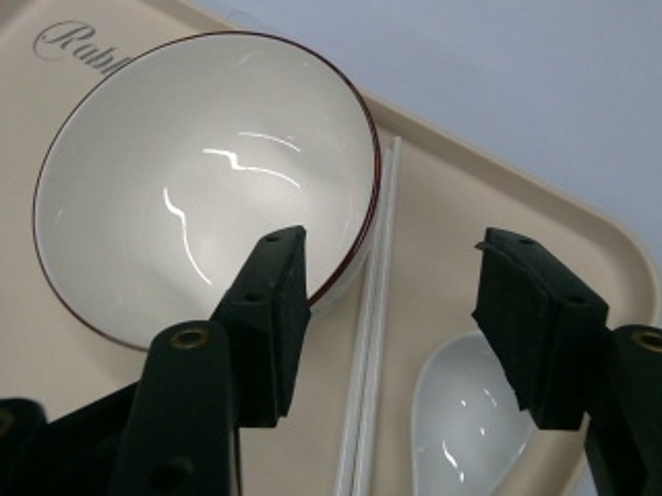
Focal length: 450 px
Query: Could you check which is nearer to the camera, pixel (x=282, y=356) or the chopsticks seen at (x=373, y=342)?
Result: pixel (x=282, y=356)
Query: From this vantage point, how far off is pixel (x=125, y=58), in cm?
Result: 25.7 cm
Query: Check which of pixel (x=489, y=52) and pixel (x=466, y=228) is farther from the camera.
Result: pixel (x=489, y=52)
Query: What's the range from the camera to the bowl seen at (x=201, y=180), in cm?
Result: 19.2 cm
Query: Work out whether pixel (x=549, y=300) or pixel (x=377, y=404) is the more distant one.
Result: pixel (x=377, y=404)
